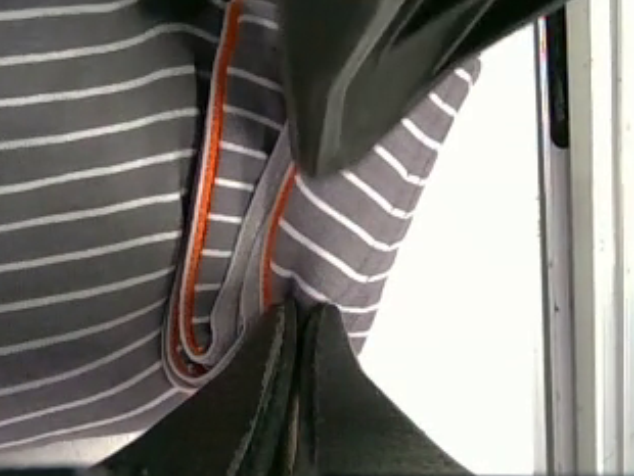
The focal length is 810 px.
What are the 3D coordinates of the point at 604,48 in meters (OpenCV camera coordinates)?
(0.093, -0.062, 0.256)

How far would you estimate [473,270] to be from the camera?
0.226 metres

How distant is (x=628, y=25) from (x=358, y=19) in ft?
0.673

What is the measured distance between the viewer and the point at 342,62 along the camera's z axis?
98 millimetres

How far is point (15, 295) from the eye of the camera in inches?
5.28

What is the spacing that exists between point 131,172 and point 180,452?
7.1cm

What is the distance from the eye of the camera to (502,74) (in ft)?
0.720

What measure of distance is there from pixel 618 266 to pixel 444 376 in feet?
0.317

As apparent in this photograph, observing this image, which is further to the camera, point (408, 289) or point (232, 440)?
point (408, 289)

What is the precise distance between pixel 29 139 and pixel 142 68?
23mm

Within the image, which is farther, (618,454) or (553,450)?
(618,454)

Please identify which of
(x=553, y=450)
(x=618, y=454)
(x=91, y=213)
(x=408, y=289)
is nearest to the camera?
(x=91, y=213)

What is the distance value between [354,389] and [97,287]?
0.061 metres

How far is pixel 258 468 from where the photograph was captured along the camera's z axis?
0.077 m

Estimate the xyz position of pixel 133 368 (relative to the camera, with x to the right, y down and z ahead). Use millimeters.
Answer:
(-34, 24, 152)

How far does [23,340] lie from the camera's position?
13.6 centimetres

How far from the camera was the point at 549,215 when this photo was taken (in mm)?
271

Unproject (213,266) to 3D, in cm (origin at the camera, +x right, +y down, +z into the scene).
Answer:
(-1.9, 0.5, 15.3)

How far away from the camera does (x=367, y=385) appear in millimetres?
102

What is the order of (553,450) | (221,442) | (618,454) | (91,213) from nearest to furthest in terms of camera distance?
(221,442) < (91,213) < (553,450) < (618,454)

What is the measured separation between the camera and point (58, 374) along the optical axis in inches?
5.57

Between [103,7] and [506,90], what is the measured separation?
12.3 centimetres

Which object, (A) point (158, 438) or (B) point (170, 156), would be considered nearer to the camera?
(A) point (158, 438)
